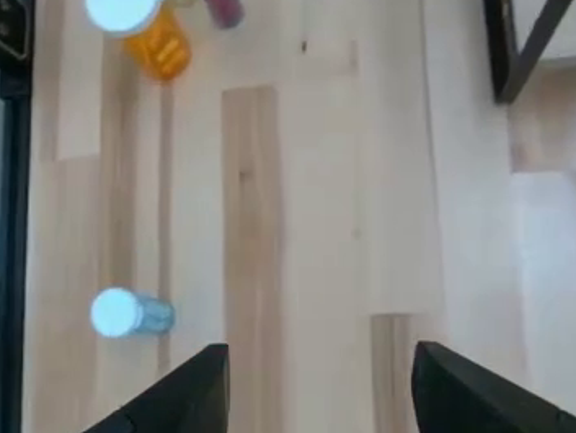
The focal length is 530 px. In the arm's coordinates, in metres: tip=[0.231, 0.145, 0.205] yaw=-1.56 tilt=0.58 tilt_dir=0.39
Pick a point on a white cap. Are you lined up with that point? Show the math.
White cap: pixel (121, 22)
Going straight down, the gripper lands at: (378, 364)
Error right in the picture ≈ -0.133 m
Error up in the picture ≈ 0.189 m
Picture right, in the arm's axes = (cos(yaw), sin(yaw)) = (cos(-1.56), sin(-1.56)) = (0.011, -1.000)
Picture up, in the arm's axes = (-sin(yaw), cos(yaw)) = (1.000, 0.011)
Move = error right × picture right + error up × picture up = -0.133 × (0.011, -1.000) + 0.189 × (1.000, 0.011) = (0.188, 0.135) m
Target = tip + move = (0.231, 0.145) + (0.188, 0.135) = (0.419, 0.280) m
Distance to move = √(0.188² + 0.135²) = 0.231 m
Lined up (within 0.02 m)? 0.231 ≥ 0.02, so no
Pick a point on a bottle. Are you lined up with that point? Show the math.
Bottle: pixel (128, 312)
Going straight down, the gripper lands at: (378, 364)
Error right in the picture ≈ -0.126 m
Error up in the picture ≈ 0.026 m
Picture right, in the arm's axes = (cos(yaw), sin(yaw)) = (cos(-1.56), sin(-1.56)) = (0.011, -1.000)
Picture up, in the arm's axes = (-sin(yaw), cos(yaw)) = (1.000, 0.011)
Move = error right × picture right + error up × picture up = -0.126 × (0.011, -1.000) + 0.026 × (1.000, 0.011) = (0.025, 0.126) m
Target = tip + move = (0.231, 0.145) + (0.025, 0.126) = (0.256, 0.271) m
Distance to move = √(0.025² + 0.126²) = 0.128 m
Lined up (within 0.02 m)? 0.128 ≥ 0.02, so no
